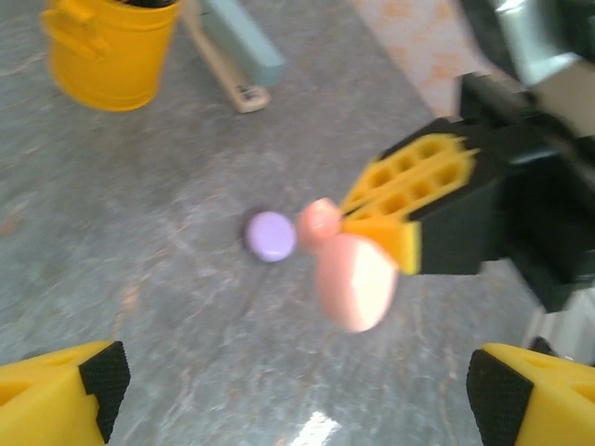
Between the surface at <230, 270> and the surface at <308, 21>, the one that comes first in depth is the surface at <230, 270>.
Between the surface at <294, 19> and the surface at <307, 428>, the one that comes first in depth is the surface at <307, 428>.
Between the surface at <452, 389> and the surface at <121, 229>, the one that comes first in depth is the surface at <121, 229>.
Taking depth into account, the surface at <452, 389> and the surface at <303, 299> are 0.211 meters apart.
